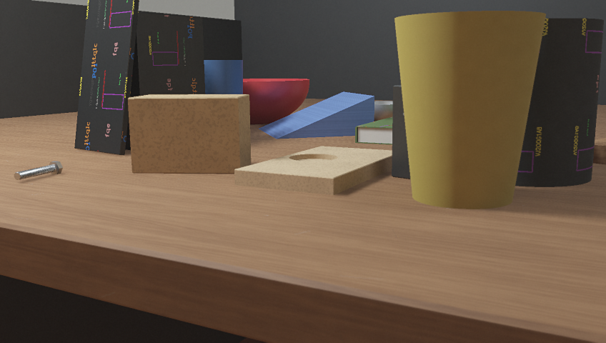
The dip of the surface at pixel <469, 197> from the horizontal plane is 83°.
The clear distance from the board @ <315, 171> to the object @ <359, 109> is 152mm.
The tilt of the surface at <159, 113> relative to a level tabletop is 90°.
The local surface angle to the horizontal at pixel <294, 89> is 81°.
